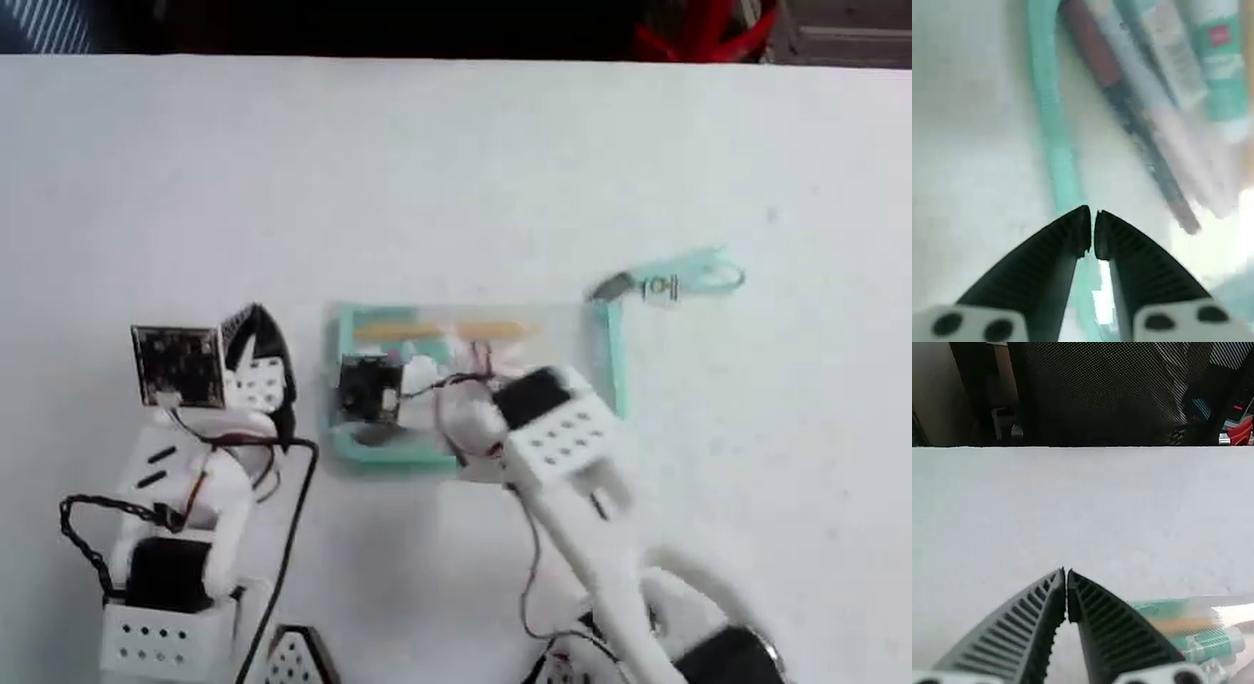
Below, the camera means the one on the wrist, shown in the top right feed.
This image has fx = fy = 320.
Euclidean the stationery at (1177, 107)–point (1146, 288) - 11.2 centimeters.
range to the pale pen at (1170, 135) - 17.5 centimeters.
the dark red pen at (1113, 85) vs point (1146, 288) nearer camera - Point (1146, 288).
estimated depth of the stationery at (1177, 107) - 17.0 centimeters.
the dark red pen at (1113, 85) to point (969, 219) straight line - 10.1 centimeters.
